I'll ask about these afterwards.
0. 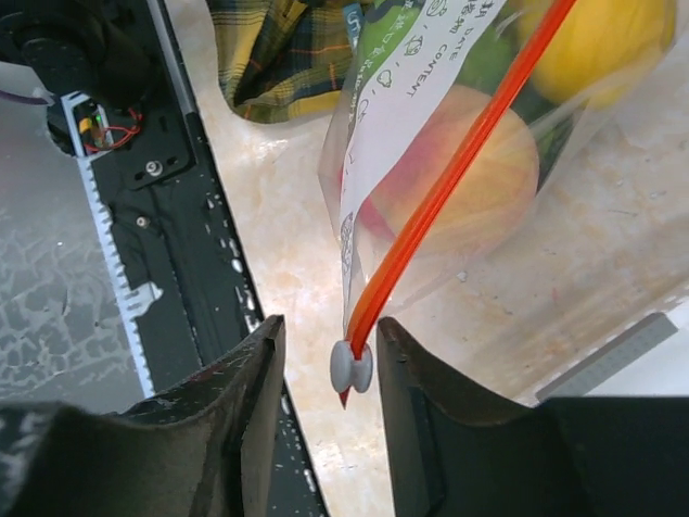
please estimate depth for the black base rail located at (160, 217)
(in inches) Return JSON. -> {"result_in": 15.1}
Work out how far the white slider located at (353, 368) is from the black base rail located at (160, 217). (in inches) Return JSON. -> {"result_in": 12.1}
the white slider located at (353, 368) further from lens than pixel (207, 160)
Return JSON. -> {"result": false}
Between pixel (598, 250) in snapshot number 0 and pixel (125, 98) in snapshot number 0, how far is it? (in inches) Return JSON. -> {"result_in": 15.7}
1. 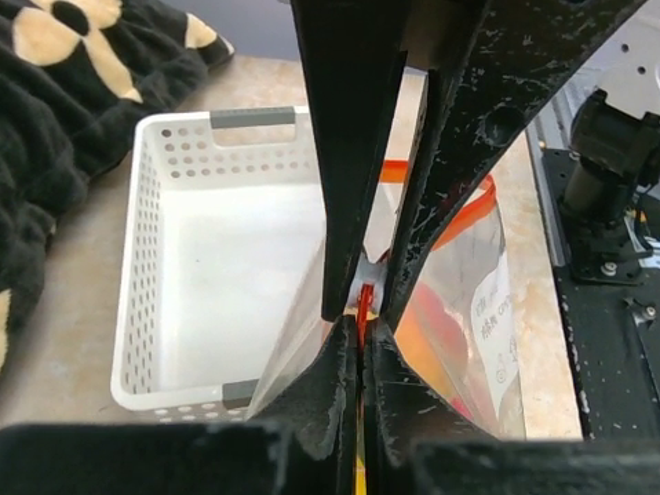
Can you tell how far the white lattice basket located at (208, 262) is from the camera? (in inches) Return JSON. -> {"result_in": 19.6}
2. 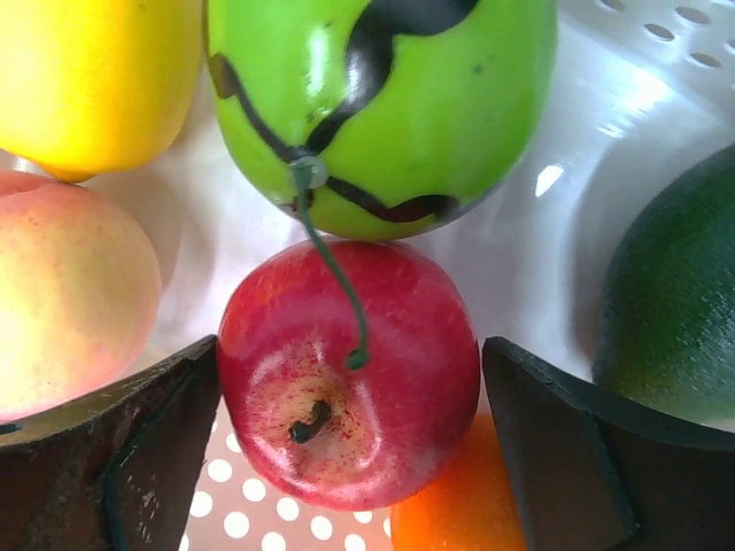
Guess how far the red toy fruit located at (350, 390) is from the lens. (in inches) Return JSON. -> {"result_in": 4.3}
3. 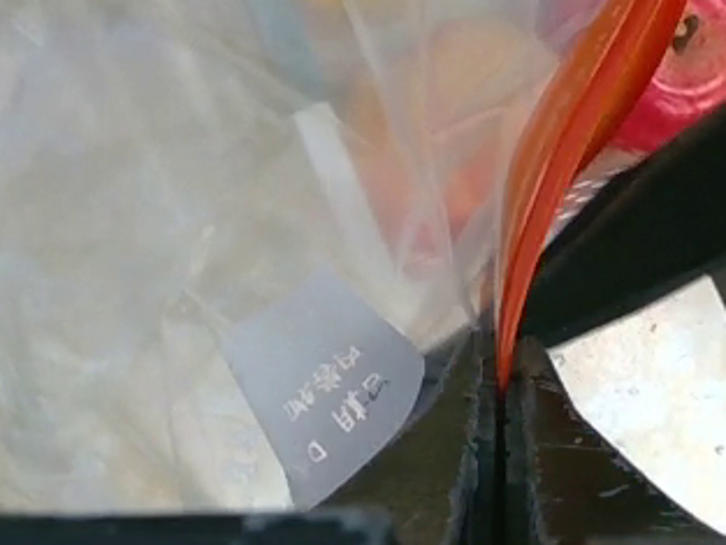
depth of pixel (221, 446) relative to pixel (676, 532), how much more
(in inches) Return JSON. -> {"result_in": 10.7}
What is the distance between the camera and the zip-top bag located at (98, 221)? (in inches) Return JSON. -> {"result_in": 13.0}
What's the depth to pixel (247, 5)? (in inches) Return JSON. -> {"result_in": 13.4}
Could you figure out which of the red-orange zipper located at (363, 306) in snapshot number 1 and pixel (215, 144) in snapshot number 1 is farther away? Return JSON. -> {"result": "pixel (215, 144) in snapshot number 1"}
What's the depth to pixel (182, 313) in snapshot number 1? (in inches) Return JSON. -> {"result_in": 18.1}
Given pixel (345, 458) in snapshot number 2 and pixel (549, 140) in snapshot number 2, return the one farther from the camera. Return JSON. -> {"result": "pixel (549, 140) in snapshot number 2"}
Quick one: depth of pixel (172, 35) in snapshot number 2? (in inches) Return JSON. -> {"result_in": 4.8}
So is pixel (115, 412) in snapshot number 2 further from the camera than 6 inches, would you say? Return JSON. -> {"result": false}
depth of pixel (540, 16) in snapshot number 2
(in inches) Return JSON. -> {"result_in": 3.2}
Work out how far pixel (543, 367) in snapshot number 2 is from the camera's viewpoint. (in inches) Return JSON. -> {"result_in": 4.3}
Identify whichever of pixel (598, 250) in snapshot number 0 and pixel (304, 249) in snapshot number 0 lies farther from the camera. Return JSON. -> {"result": "pixel (304, 249) in snapshot number 0"}
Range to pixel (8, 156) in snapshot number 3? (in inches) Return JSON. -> {"result_in": 12.8}
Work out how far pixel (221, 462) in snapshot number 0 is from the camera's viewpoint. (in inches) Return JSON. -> {"result_in": 2.5}
